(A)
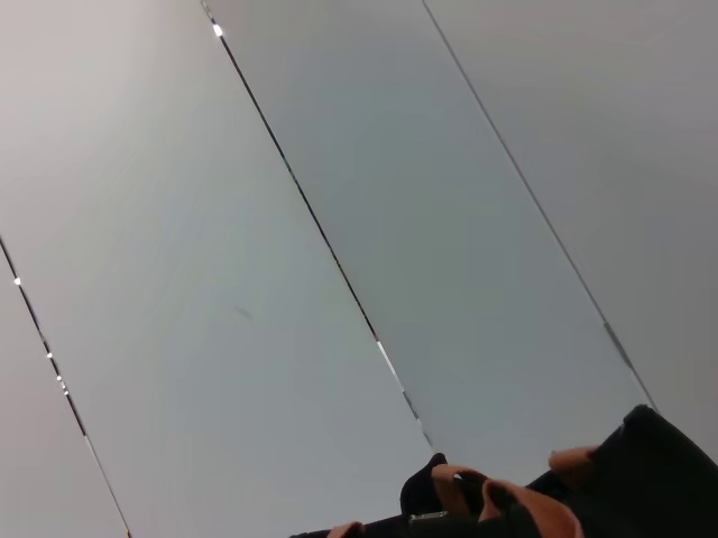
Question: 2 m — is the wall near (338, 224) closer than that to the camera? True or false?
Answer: True.

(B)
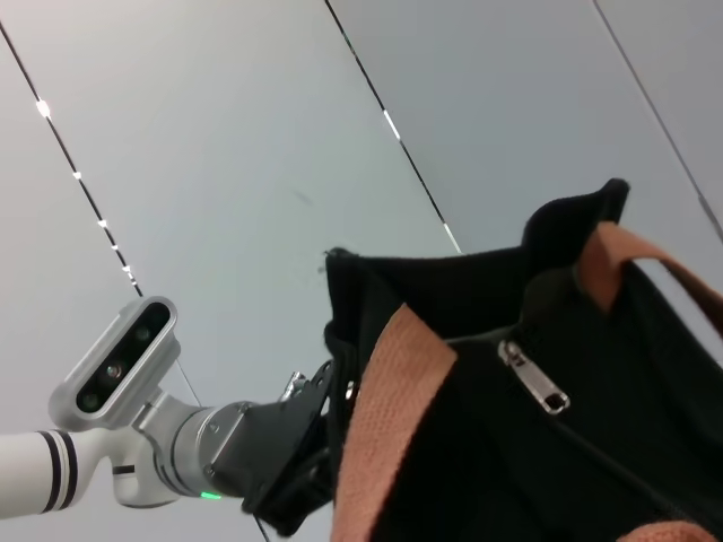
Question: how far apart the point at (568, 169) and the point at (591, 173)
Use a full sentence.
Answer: The 3D distance between the point at (568, 169) and the point at (591, 173) comes to 0.028 m.

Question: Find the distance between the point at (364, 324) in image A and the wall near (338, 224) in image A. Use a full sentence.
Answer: The point at (364, 324) in image A and the wall near (338, 224) in image A are 0.148 m apart.

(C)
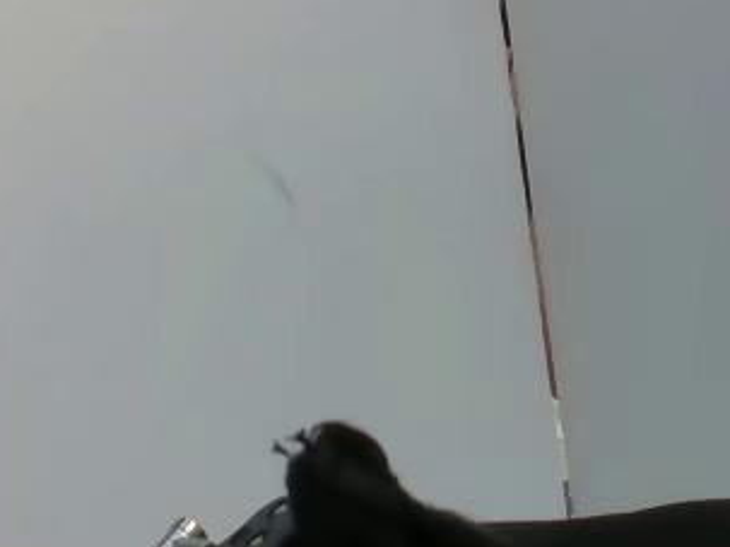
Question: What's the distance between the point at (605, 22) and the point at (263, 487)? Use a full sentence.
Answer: Between the point at (605, 22) and the point at (263, 487), the distance is 0.328 m.

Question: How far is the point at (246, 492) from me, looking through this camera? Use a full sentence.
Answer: In camera coordinates, the point at (246, 492) has a depth of 0.817 m.

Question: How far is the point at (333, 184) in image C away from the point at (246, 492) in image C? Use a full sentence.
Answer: The 3D distance between the point at (333, 184) in image C and the point at (246, 492) in image C comes to 0.186 m.

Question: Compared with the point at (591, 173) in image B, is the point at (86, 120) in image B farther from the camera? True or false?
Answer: True.

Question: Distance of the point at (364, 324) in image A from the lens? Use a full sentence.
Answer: Seen from the camera, the point at (364, 324) in image A lies at a depth of 0.972 m.

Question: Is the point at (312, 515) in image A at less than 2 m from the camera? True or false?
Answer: True.

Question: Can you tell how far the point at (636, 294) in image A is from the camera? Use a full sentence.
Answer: Measured from the camera, the point at (636, 294) in image A is 0.625 m away.

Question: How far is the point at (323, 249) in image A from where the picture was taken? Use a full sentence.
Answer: The camera depth at the point at (323, 249) in image A is 0.981 m.

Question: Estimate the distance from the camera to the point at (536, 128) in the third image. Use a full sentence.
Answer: The distance between the lens and the point at (536, 128) in the third image is 0.900 m.

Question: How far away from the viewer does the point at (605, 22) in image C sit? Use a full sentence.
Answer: The camera is separated from the point at (605, 22) in image C by 0.835 m.

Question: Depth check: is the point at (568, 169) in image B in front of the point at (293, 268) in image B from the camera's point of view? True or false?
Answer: True.

